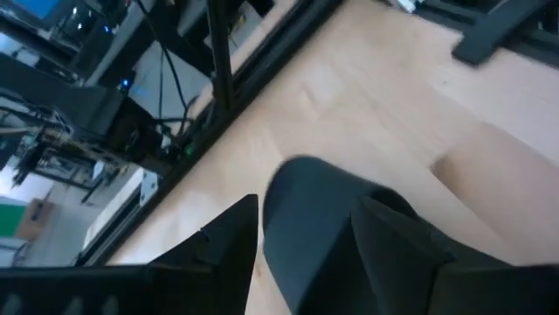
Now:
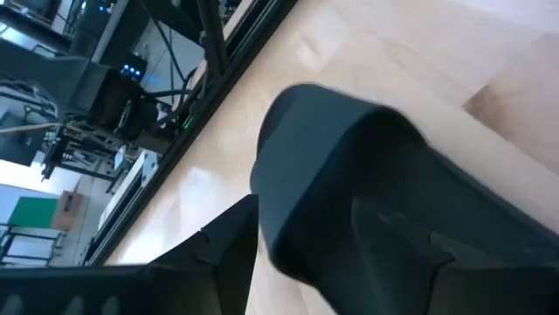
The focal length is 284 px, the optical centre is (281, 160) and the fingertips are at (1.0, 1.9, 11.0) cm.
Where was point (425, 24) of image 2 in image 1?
[403, 95]
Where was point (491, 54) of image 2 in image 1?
[450, 130]
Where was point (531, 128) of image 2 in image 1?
[475, 192]
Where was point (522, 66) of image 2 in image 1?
[471, 143]
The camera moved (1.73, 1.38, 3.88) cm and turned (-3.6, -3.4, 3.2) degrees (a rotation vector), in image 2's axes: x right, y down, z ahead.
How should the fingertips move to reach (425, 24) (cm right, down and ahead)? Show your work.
Match in image 1: (403, 95)
Lens distortion: small
With the camera's turn undone = (403, 95) rotated by (3.6, 3.4, -3.2) degrees = (421, 66)
Parallax in y = 66 - 24 = 42 px
Pixels from centre = 66 - 160 = -94 px
Depth = (focal length * move down - pixels from centre * move ahead) / parallax = (284 * 1.38 - (-94) * 3.88) / 42 = (391.92 - (-364.72)) / 42 = 756.64 / 42 = 18.0 cm
Right of the camera ~ 9.3 cm
Down from the camera ~ -8.7 cm
From the fingertips = (right, down, depth) - fingertips = (9.3, -8.7, 18.0) - (1.0, 1.9, 11.0) = (8.3, -10.6, 7.0) cm
Between the fingers? no
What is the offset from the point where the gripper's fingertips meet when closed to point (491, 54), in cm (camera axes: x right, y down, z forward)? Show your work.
Match in image 1: (450, 130)
Lens distortion: small
With the camera's turn undone = (450, 130) rotated by (3.6, 3.4, -3.2) degrees = (473, 100)
Parallax in y = 100 - 54 = 46 px
Pixels from centre = 100 - 160 = -60 px
Depth = (focal length * move down - pixels from centre * move ahead) / parallax = (284 * 1.38 - (-60) * 3.88) / 46 = (391.92 - (-232.8)) / 46 = 624.72 / 46 = 13.6 cm
Right of the camera = (x - centre x) * depth / focal length = (491 - 281) * 13.6 / 284 = 10.1 cm
Down from the camera = (y - centre y) * depth / focal length = (54 - 160) * 13.6 / 284 = -5.1 cm
From the fingertips = (right, down, depth) - fingertips = (10.1, -5.1, 13.6) - (1.0, 1.9, 11.0) = (9.1, -7.0, 2.6) cm
Between the fingers? no
